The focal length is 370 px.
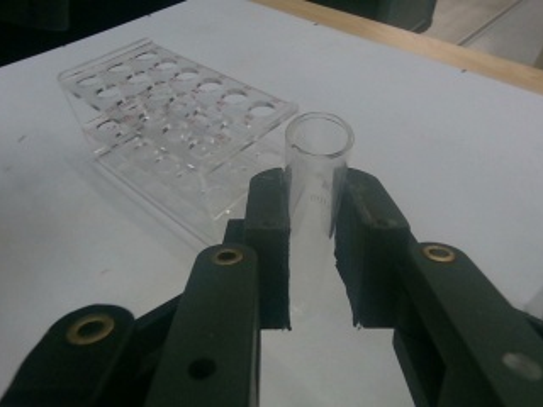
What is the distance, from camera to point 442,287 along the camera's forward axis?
0.062m

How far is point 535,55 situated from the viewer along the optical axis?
1.861m

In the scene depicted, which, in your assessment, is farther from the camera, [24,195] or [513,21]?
[513,21]

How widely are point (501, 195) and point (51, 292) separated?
312mm

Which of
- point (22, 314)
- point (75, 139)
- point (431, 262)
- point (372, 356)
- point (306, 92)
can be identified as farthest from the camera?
point (306, 92)

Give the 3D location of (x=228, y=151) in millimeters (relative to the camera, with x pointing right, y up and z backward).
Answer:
(-23, 28, -201)

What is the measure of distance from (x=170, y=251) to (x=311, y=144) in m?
0.176

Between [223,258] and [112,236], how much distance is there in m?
0.207

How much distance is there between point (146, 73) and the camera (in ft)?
0.882

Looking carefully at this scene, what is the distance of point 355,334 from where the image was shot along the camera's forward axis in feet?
0.658

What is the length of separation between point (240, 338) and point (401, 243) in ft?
0.130

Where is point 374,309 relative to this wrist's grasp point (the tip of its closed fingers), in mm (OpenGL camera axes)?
(10, -17, 31)

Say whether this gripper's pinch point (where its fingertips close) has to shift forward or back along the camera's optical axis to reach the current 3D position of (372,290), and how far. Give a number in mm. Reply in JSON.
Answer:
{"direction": "back", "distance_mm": 33}

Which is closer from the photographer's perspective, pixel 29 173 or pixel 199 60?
pixel 29 173

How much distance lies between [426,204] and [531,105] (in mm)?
183

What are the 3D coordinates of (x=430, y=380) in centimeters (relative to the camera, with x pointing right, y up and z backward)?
(2.8, -3.2, -6.5)

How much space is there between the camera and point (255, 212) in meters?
0.083

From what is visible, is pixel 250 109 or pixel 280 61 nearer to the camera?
pixel 250 109

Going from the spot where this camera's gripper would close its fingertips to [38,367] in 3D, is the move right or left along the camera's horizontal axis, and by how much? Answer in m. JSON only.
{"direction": "left", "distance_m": 0.045}

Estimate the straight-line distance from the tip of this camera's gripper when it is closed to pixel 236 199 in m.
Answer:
0.121

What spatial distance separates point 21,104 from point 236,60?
0.737 ft

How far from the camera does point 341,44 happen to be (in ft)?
1.443

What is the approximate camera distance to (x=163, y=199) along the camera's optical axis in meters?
0.276

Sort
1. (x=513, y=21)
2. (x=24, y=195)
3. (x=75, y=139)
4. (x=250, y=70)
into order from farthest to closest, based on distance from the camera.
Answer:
(x=513, y=21)
(x=250, y=70)
(x=75, y=139)
(x=24, y=195)

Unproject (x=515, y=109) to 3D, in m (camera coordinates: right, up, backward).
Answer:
(0.231, 0.090, -0.340)

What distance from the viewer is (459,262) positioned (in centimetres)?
6.9

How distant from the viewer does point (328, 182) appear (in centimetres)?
8.4
